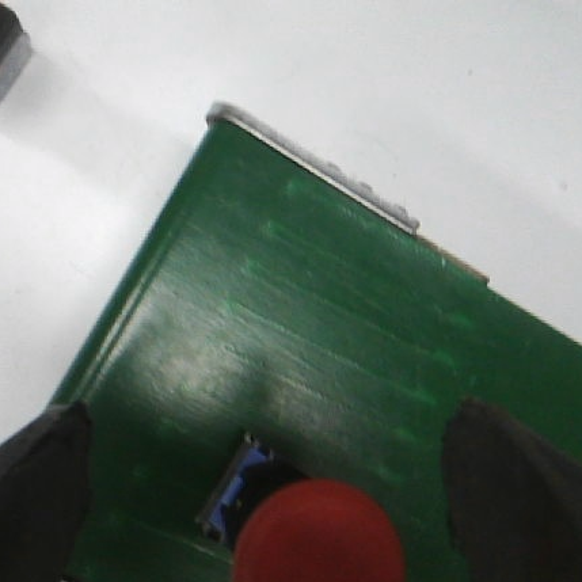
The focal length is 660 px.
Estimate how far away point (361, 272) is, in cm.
22.9
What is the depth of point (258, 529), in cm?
15.7
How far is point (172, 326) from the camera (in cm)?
21.6
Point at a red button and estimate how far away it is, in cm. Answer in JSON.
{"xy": [319, 563], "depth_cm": 15.6}
